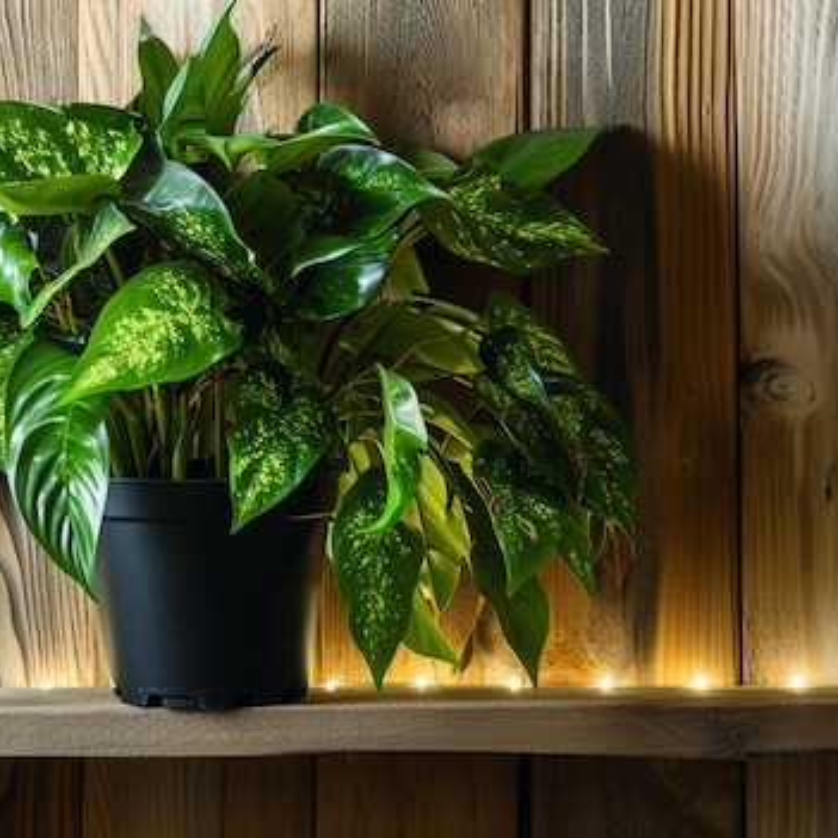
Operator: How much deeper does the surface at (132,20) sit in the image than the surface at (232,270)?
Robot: roughly 0.27 m
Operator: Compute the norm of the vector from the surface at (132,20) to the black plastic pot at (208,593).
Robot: roughly 0.44 m
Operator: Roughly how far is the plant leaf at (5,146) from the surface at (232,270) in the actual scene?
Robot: roughly 0.15 m
